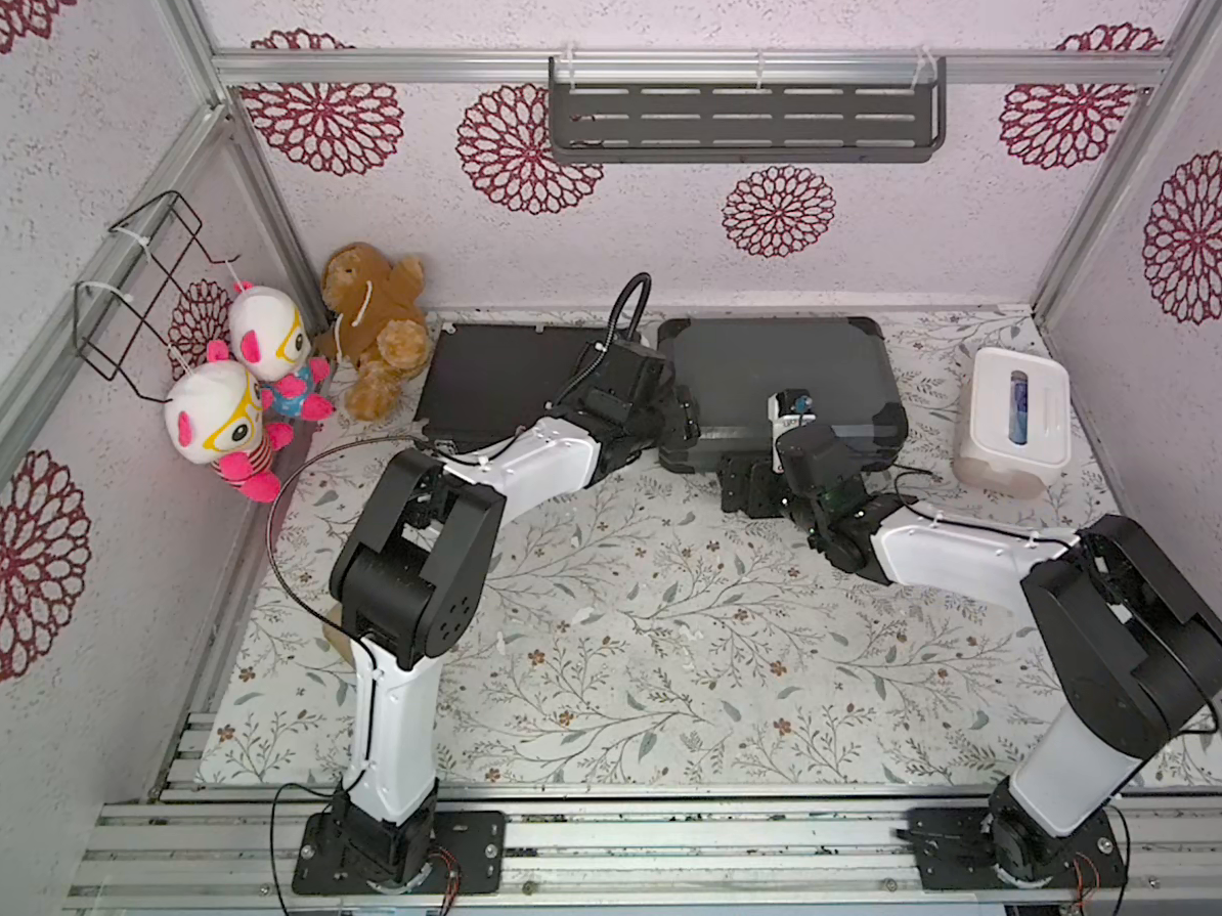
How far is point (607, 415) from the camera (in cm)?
78.7
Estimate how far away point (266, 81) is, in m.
0.974
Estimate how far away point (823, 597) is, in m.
0.931
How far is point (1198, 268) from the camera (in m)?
0.944
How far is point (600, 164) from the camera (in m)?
1.080
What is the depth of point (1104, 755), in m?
0.537
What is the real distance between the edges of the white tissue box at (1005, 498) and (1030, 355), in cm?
20.6
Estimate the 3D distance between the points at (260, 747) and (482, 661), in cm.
24.6
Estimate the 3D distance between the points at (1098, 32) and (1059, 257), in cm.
35.8
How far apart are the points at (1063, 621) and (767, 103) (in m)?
0.690
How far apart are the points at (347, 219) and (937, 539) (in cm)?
93.5
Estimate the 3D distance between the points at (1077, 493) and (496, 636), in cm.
78.2
